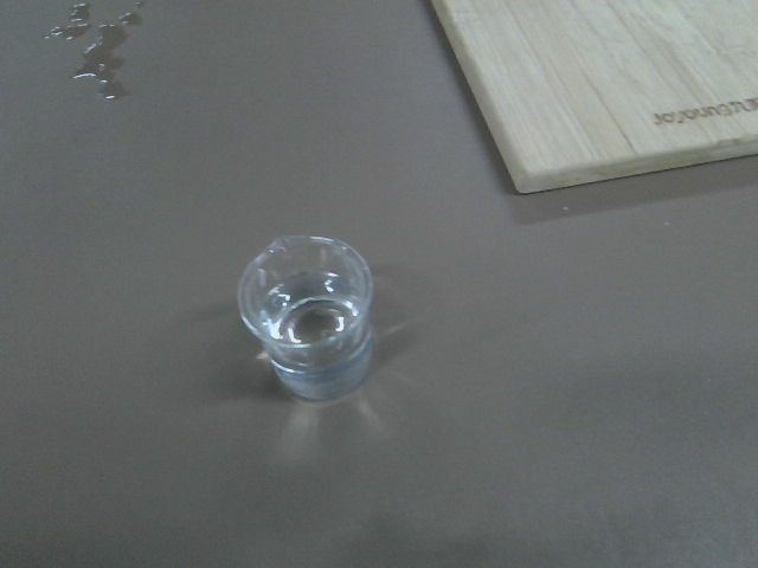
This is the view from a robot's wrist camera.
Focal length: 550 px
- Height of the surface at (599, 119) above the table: 17 millimetres.
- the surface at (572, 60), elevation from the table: 17 millimetres.
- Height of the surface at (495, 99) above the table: 17 millimetres.
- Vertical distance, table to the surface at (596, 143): 17 millimetres.
